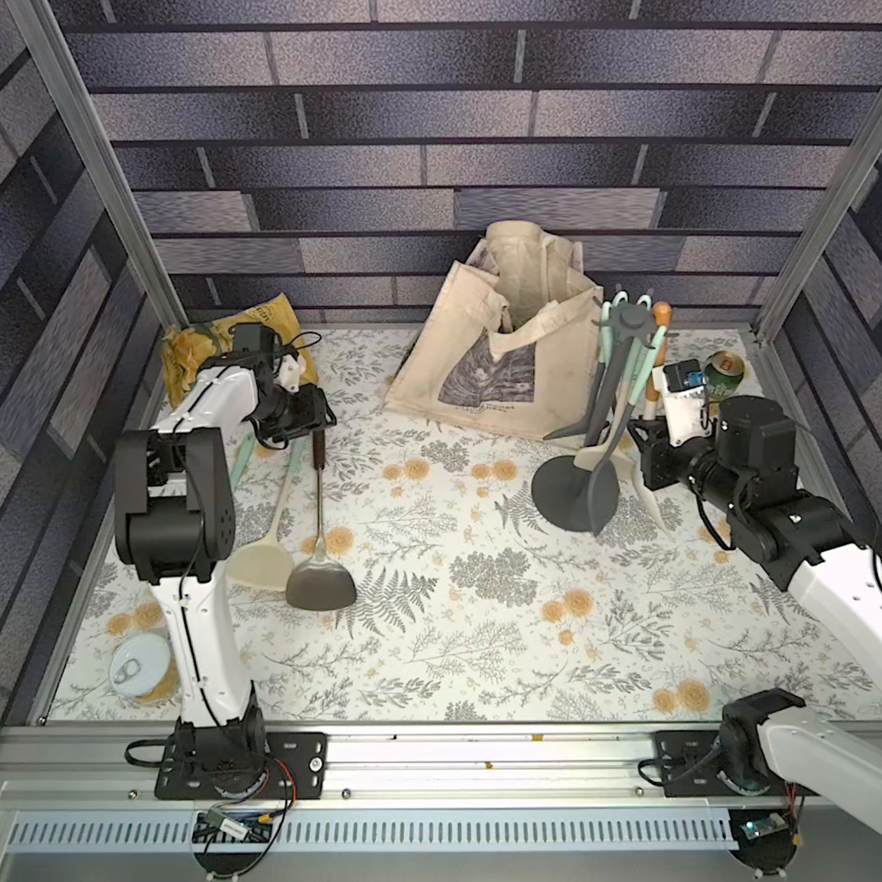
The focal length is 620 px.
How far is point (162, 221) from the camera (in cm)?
107.9
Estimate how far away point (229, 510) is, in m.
0.603
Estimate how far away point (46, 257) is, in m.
0.859
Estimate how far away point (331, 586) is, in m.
0.898
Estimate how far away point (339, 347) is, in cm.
119.7
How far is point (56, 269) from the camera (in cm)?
88.6
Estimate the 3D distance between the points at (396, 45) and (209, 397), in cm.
56.5
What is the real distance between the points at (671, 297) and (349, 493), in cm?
73.8
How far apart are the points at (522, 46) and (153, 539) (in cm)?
79.0
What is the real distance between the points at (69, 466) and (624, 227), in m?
0.994
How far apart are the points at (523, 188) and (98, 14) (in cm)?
65.9
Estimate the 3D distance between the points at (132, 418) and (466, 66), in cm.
82.2
